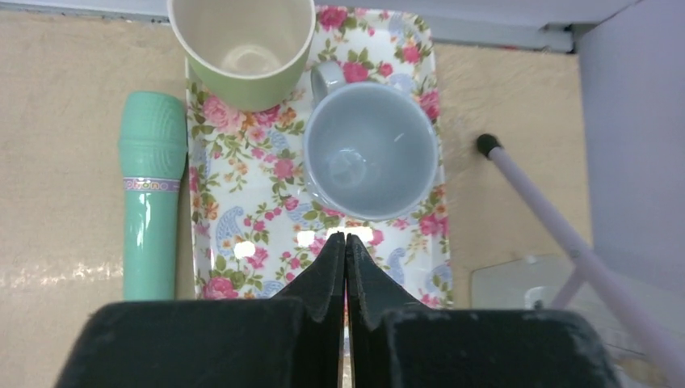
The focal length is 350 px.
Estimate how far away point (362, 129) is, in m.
0.254
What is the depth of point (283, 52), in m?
0.288
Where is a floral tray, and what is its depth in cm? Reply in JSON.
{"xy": [242, 234], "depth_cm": 28.6}
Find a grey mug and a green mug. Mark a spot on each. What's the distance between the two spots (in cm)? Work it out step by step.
Grey mug: at (370, 153), depth ≈ 27.1 cm
Green mug: at (242, 48), depth ≈ 28.7 cm
Difference across the image ≈ 13.7 cm
Depth difference = 28.7 - 27.1 = 1.6 cm
Total distance = √(difference across the image² + depth difference²) = √(13.7² + 1.6²) = 13.8 cm
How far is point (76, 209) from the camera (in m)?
0.262
